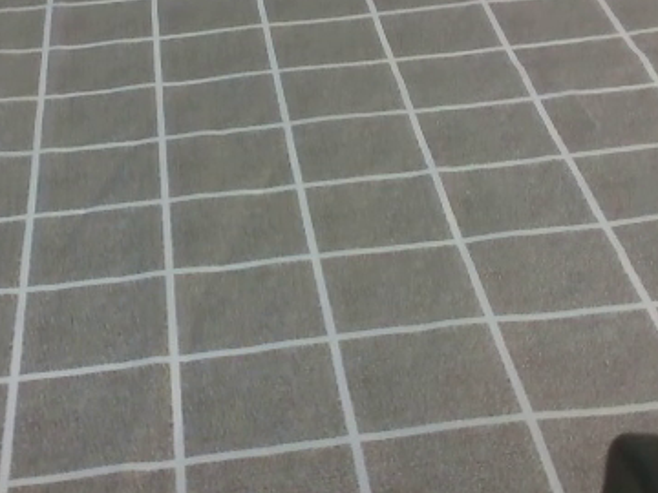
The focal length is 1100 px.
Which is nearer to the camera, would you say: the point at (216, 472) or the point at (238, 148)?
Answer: point at (216, 472)
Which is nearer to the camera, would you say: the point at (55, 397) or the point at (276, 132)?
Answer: point at (55, 397)
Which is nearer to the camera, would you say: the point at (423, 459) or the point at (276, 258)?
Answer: point at (423, 459)
